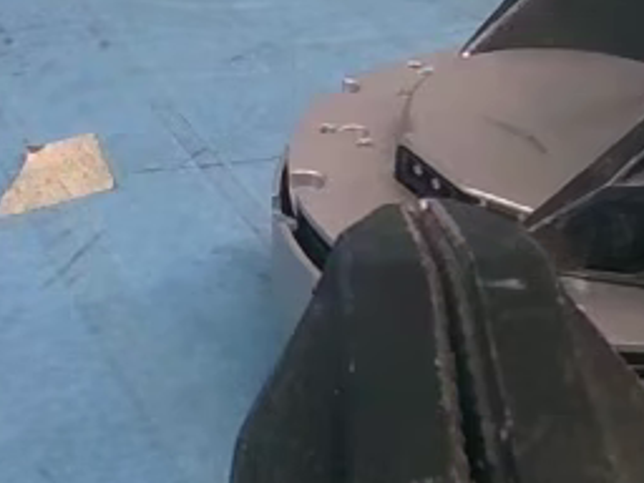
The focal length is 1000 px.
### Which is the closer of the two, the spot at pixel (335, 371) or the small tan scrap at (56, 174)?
spot at pixel (335, 371)

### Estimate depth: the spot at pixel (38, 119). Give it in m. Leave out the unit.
0.239

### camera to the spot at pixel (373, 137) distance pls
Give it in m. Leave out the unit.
0.164

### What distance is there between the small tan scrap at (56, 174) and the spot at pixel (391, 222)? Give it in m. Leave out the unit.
0.144

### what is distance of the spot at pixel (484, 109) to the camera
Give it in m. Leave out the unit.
0.158

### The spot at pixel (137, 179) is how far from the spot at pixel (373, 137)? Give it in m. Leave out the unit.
0.074

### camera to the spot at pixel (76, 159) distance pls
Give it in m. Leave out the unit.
0.226

